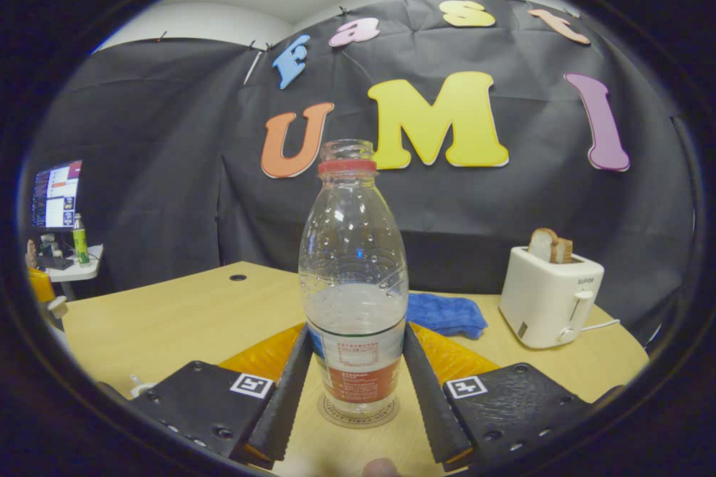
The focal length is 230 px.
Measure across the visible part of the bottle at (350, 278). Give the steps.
Physical span ≈ 5.1 cm
Opposite edges: (301, 284), (406, 272)
Span in pixels = sqrt((406 - 301)^2 + (284 - 272)^2) = 106 px
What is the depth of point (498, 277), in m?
0.460
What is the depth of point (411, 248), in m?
0.534
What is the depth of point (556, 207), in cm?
36.5
